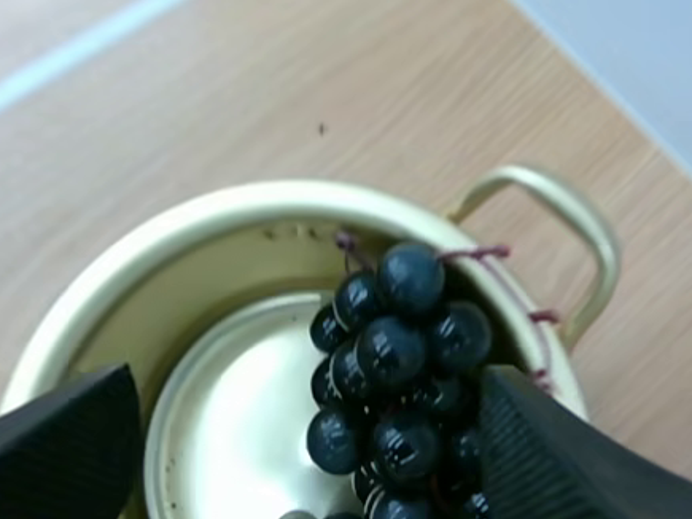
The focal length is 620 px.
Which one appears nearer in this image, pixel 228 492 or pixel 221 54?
pixel 228 492

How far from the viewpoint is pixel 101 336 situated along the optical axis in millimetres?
190

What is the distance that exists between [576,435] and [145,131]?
0.802 feet

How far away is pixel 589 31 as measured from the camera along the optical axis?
278mm

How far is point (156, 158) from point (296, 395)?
12.2 cm

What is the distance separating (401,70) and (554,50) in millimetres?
75

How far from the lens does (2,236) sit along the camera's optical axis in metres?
0.27

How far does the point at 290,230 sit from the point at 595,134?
0.16 meters

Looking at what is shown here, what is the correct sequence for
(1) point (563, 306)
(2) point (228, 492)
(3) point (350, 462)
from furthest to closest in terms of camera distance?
(1) point (563, 306)
(2) point (228, 492)
(3) point (350, 462)

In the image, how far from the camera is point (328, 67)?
287mm

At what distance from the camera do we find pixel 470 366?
6.68 inches

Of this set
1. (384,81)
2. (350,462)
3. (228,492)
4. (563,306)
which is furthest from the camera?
(384,81)

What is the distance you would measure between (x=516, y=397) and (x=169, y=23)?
0.870 ft

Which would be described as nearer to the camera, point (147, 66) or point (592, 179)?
point (592, 179)

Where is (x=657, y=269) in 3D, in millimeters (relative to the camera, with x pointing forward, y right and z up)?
(258, 134, -4)

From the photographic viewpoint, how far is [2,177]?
27.5 cm

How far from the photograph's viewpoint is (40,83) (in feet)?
0.95

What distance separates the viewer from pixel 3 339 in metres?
0.26

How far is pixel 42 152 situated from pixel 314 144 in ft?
0.40

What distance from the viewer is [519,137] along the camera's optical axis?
0.28 metres

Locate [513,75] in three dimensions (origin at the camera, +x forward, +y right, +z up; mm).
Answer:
(284, 79, 87)

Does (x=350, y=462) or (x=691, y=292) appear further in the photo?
(x=691, y=292)

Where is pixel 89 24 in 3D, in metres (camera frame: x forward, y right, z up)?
(0.297, -0.124, 0.114)
